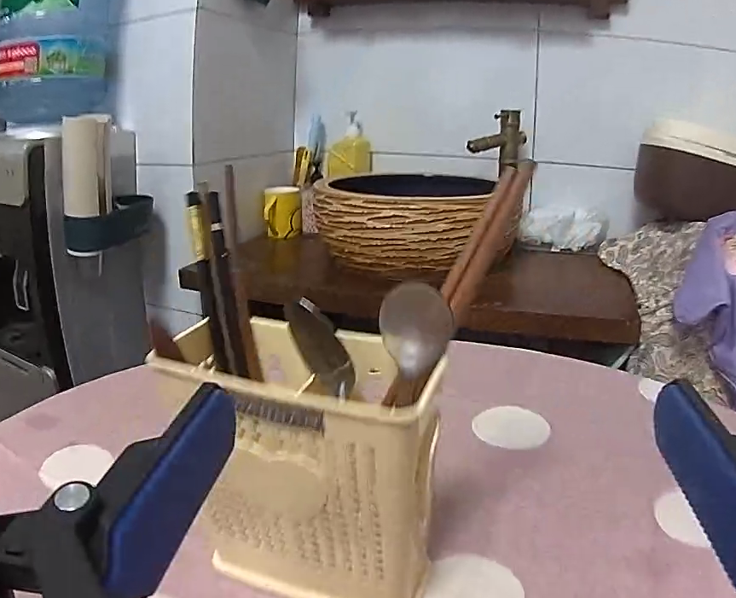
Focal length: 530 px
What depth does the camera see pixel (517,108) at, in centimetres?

The distance from the camera to pixel (517,108) is 107.4 centimetres.

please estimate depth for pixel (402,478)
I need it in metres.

The camera is separated from pixel (402,478) by 0.222 metres.

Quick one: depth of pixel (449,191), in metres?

The range from the camera to pixel (449,191) is 1.068 metres.

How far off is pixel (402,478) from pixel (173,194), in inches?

The actual distance between pixel (173,194) and pixel (402,478) is close to 35.1 inches.

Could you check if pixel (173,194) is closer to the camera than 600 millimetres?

No

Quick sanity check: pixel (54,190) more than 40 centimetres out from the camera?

Yes

